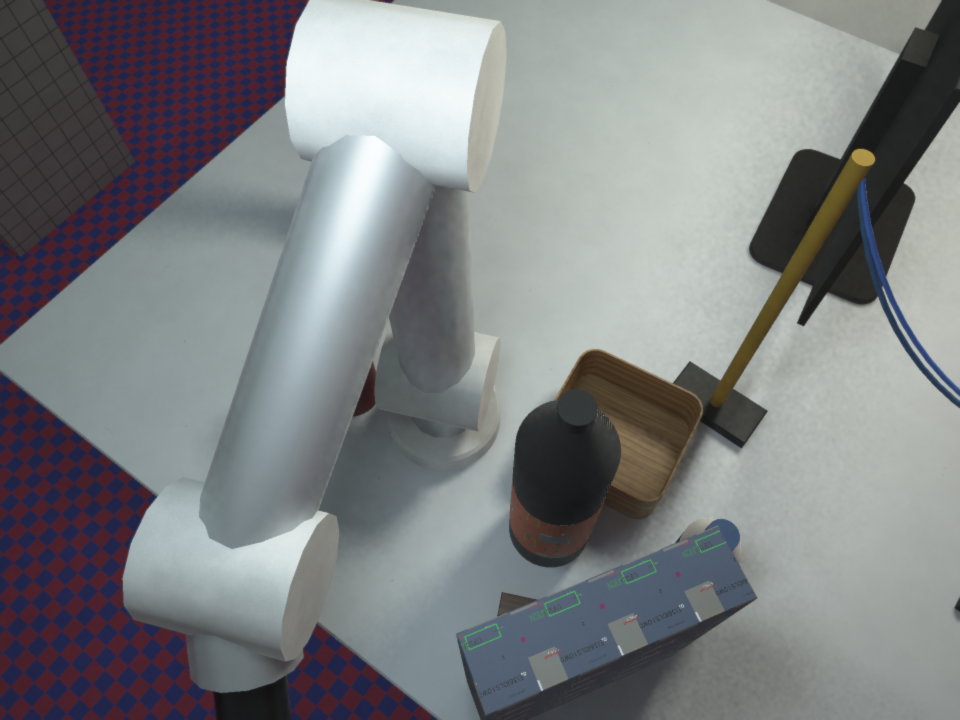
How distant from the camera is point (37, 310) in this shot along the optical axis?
186.4cm

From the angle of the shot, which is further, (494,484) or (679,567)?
(494,484)

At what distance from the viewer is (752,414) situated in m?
0.89

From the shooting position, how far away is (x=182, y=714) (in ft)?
4.71

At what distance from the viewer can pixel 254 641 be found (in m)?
0.49

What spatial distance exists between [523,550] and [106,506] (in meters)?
1.17

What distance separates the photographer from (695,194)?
106.7cm

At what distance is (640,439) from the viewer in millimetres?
892

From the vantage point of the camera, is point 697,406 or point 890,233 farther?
point 890,233

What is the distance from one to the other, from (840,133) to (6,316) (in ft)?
5.99

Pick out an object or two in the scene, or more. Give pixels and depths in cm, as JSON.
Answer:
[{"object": "box", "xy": [602, 628], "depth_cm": 51.9}, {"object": "bottle", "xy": [561, 477], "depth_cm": 61.1}]

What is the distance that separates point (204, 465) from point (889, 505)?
2.523ft

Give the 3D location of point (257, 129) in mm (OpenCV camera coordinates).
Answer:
(-326, -338, 1134)

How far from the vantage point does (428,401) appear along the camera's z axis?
0.77 meters

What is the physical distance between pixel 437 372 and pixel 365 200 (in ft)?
0.96

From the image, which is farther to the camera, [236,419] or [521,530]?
[521,530]

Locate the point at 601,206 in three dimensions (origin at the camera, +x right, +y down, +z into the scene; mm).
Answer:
(166, -210, 1059)

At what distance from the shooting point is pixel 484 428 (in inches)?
34.09
